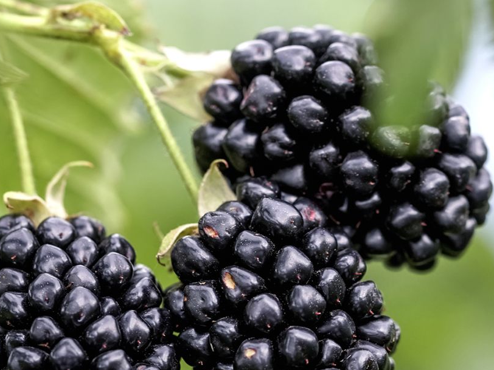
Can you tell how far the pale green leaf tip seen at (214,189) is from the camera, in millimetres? I'd say 112 mm.
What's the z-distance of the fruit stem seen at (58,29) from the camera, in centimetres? It's 11.5 cm away.
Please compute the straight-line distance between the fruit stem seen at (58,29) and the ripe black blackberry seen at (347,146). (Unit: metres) About 0.032 m apart.
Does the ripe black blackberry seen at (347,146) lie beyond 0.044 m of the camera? Yes.
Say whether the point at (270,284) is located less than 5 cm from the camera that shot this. No.
